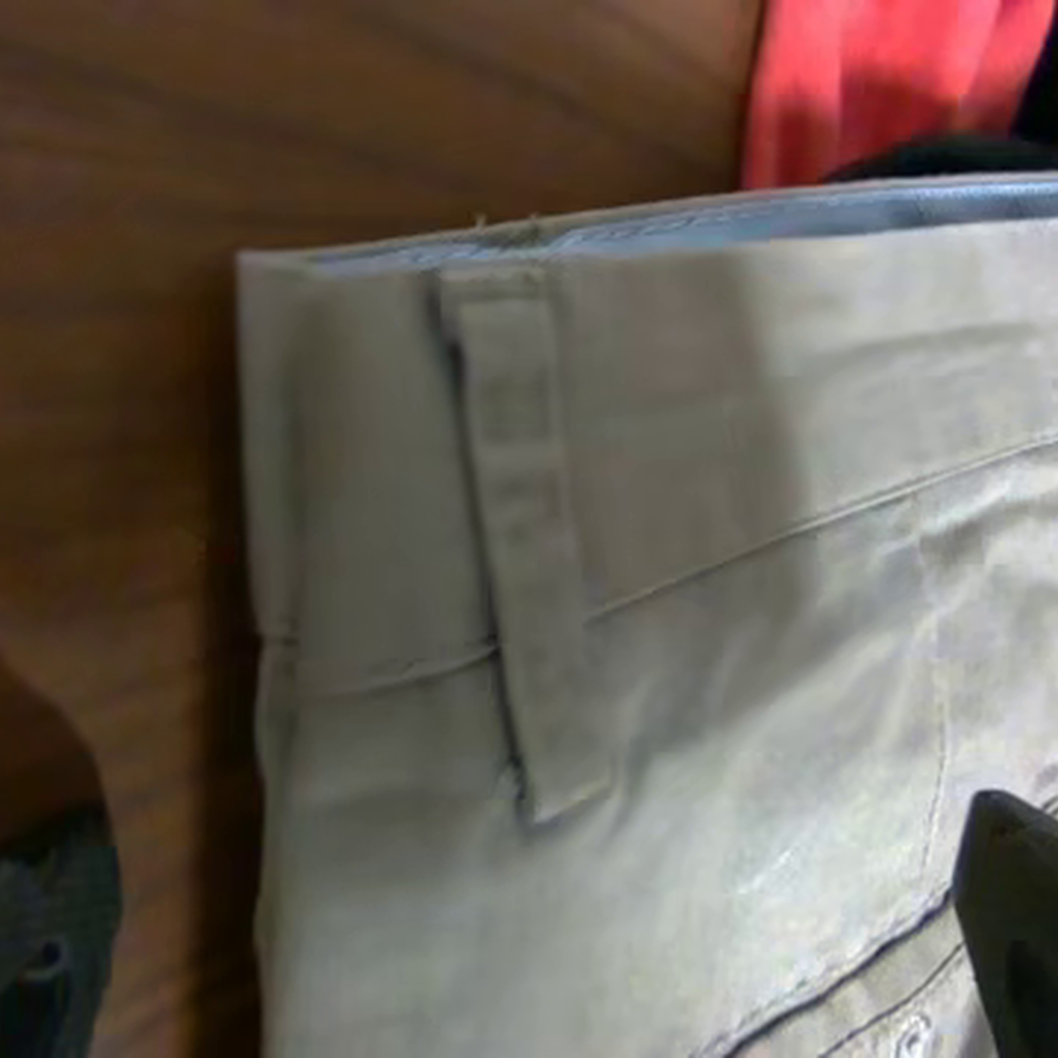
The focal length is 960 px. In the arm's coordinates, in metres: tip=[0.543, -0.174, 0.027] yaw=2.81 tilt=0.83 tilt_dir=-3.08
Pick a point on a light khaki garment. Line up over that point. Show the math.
Light khaki garment: at (818, 509)
Spot straight below the gripper: (524, 875)
Offset right in the image ≈ 0.042 m
Offset up in the image ≈ 0.034 m
Image right, in the arm's axes = (cos(yaw), sin(yaw)) = (cos(2.81), sin(2.81)) = (-0.946, 0.326)
Image up, in the arm's axes = (-sin(yaw), cos(yaw)) = (-0.326, -0.946)
Move = offset right * image right + offset up * image up = 0.042 * (-0.946, 0.326) + 0.034 * (-0.326, -0.946) = (-0.051, -0.018) m
Target = tip + move = (0.543, -0.174) + (-0.051, -0.018) = (0.492, -0.192) m
Length of the move = sqrt((-0.051)^2 + (-0.018)^2) = 0.054 m
Lined up before the move (within 0.02 m)? 0.054 >= 0.02, so no
